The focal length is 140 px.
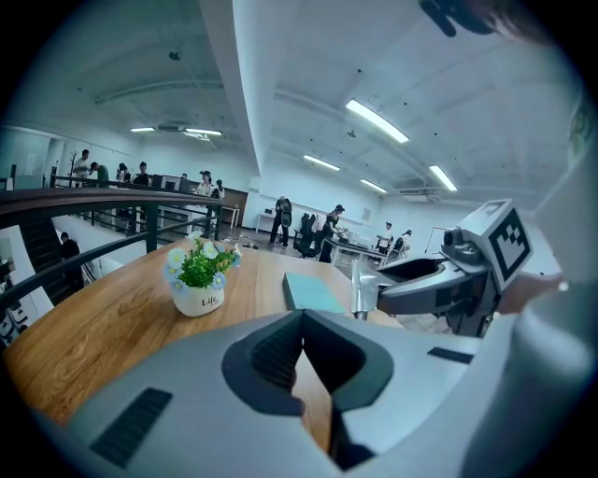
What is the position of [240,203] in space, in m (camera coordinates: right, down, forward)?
(-2.062, -1.273, 4.653)

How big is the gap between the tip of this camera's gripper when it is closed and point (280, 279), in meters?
0.486

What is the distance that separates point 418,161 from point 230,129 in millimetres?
5303

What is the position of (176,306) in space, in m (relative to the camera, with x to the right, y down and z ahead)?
(-0.295, 0.162, 0.254)

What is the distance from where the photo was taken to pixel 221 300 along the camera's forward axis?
324 mm

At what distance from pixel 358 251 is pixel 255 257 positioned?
1.997 metres

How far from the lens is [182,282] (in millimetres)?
197

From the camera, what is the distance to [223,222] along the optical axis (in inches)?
178.42

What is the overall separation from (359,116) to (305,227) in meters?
2.449

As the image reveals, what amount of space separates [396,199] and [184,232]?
6.519 metres

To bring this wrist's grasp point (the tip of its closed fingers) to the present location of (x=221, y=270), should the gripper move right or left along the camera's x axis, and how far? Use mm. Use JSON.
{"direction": "left", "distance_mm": 192}

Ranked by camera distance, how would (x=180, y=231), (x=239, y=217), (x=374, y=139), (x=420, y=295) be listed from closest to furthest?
1. (x=420, y=295)
2. (x=180, y=231)
3. (x=374, y=139)
4. (x=239, y=217)

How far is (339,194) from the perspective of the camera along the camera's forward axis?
4.999m

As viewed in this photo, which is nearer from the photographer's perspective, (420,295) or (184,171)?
(420,295)

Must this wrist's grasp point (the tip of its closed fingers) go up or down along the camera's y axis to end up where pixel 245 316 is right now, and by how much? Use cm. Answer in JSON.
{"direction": "down", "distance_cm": 14.2}

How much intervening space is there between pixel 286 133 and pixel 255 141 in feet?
5.536

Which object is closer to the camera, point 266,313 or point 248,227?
point 266,313

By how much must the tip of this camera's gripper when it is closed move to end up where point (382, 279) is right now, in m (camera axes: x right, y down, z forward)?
(0.104, 0.001, 0.060)

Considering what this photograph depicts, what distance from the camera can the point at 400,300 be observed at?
0.386 ft

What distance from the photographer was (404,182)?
13.618 ft

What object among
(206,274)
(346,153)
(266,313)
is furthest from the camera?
(346,153)

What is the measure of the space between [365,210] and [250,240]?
4.391m

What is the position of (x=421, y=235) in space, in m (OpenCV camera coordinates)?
(3.939, -0.112, 3.697)

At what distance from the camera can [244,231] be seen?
431.5 centimetres

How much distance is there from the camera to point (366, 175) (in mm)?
4617

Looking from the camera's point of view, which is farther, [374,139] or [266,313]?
[374,139]

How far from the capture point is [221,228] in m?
3.963
